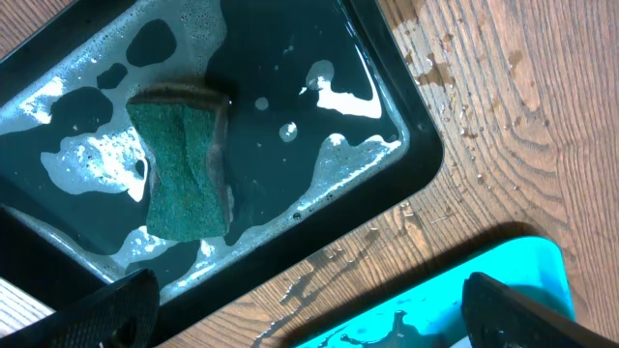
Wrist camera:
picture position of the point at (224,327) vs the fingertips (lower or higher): lower
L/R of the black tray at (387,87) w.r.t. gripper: right
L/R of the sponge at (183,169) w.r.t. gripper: left
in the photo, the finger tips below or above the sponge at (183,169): below
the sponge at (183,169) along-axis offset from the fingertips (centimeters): 10
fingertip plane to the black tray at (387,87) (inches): 5
